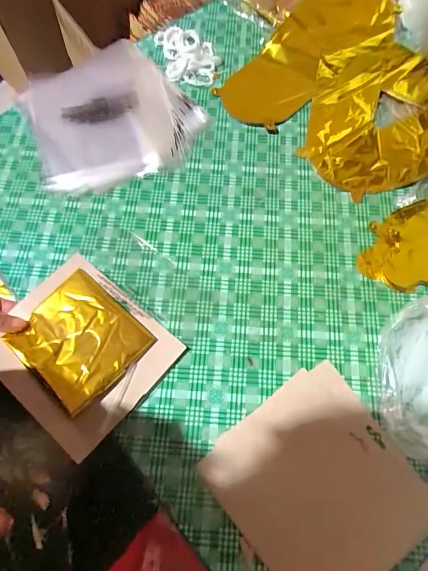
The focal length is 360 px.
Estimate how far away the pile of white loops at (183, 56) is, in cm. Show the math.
Opposite edges: (155, 34), (212, 84)
Actual size ≈ 12.5 cm
Size in pixels = √((212 - 155)² + (84 - 34)²) = 76 px
Depth = focal length · actual size / size in pixels = 360 · 12.5 / 76 = 59.2 cm
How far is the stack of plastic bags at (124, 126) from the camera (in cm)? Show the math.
Opposite edges: (40, 164), (205, 114)
Actual size ≈ 26.4 cm
Size in pixels = √((205 - 40)² + (164 - 114)²) = 172 px
Depth = focal length · actual size / size in pixels = 360 · 26.4 / 172 = 55.3 cm
